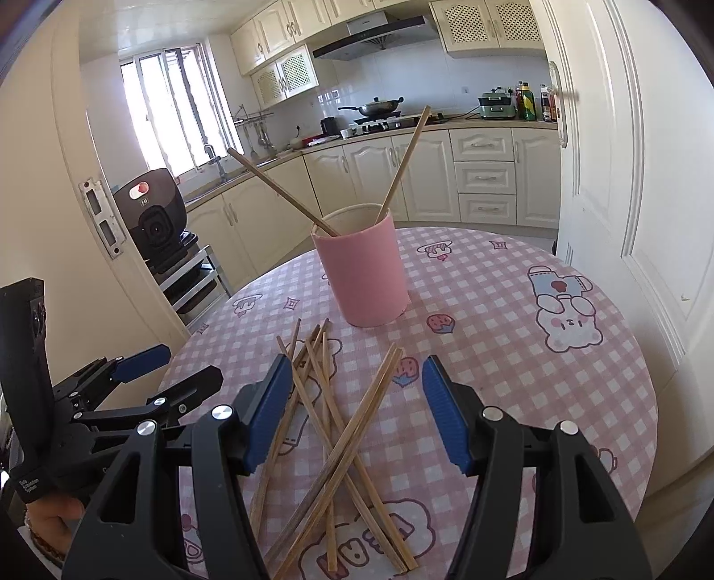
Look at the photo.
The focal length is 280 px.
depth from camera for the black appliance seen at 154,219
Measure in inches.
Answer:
About 26.8 in
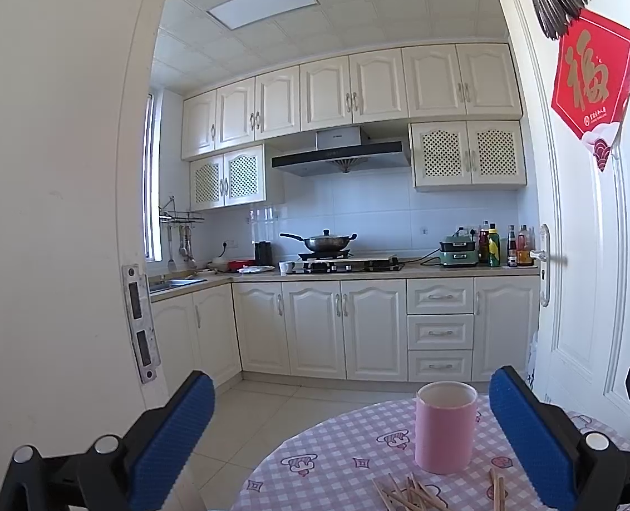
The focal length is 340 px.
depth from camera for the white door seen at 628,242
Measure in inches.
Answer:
About 18.0 in
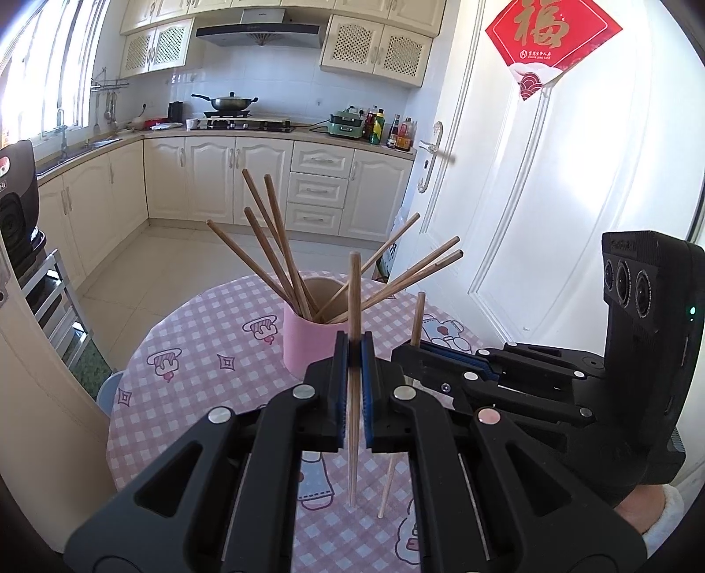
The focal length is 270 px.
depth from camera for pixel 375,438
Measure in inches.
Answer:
About 2.6 in
